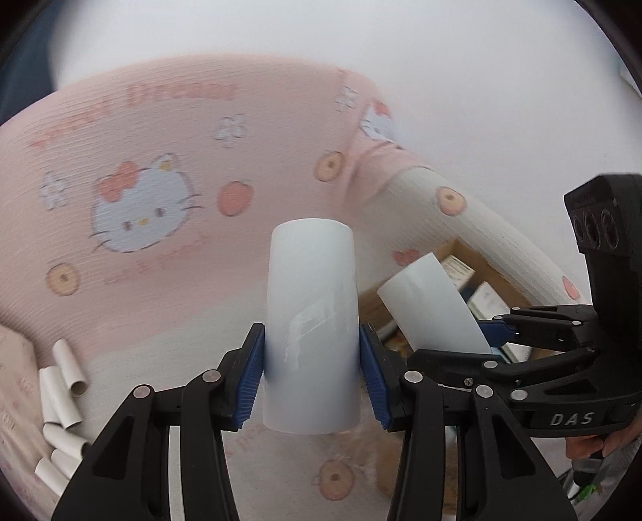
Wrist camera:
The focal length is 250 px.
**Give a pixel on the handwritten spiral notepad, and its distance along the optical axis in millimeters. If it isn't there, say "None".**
None

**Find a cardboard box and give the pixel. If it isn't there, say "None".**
column 458, row 255

